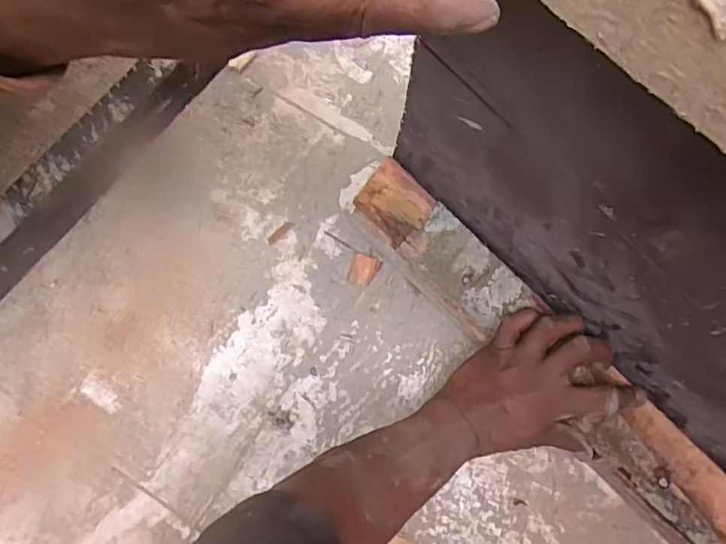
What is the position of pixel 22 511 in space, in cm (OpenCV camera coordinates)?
(-31.4, 22.1, 48.7)

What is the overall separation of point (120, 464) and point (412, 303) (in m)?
0.31

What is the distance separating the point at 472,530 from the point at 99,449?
0.35m

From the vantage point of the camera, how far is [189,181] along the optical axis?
545mm

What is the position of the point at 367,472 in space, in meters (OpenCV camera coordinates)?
(0.003, 0.124, 0.328)

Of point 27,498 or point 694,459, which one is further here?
point 27,498

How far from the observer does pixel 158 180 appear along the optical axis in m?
0.55

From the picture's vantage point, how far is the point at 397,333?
1.701 ft

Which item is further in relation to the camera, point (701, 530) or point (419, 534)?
point (419, 534)

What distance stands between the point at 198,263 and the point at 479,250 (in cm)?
27.9

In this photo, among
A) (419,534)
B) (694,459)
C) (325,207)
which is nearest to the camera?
(694,459)

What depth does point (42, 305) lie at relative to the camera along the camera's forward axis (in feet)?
1.72

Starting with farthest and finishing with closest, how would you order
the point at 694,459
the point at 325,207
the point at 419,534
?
1. the point at 325,207
2. the point at 419,534
3. the point at 694,459

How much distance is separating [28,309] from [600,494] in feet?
1.89

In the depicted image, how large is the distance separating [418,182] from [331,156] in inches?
4.97

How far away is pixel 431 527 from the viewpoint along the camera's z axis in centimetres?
48.1

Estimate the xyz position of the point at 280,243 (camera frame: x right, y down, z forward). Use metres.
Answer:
(-0.084, -0.030, 0.539)

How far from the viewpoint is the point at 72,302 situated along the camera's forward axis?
0.53 meters

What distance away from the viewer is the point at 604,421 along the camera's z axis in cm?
43.8

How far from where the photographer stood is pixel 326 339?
519mm

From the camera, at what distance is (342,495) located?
0.31m

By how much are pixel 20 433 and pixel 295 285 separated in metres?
0.29

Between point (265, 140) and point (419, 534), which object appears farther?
point (265, 140)
